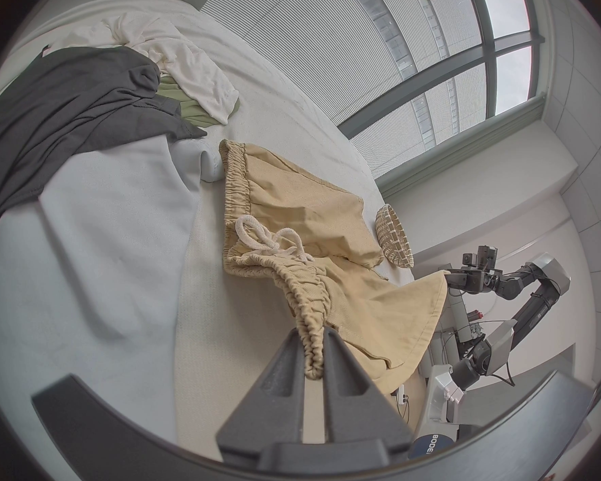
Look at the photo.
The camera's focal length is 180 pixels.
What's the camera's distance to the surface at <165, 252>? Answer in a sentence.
The depth at the surface at <165, 252> is 0.4 ft.
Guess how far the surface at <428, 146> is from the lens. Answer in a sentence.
Relative to the camera, the surface at <428, 146> sits at a depth of 4.7 ft.
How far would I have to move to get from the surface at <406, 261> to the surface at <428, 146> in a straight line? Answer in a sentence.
The straight-line distance between the surface at <406, 261> and the surface at <428, 146> is 5.6 ft.
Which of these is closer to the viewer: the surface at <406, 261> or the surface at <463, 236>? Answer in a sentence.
Comparing how far the surface at <406, 261> and the surface at <463, 236> are from the camera, the nearer is the surface at <406, 261>.
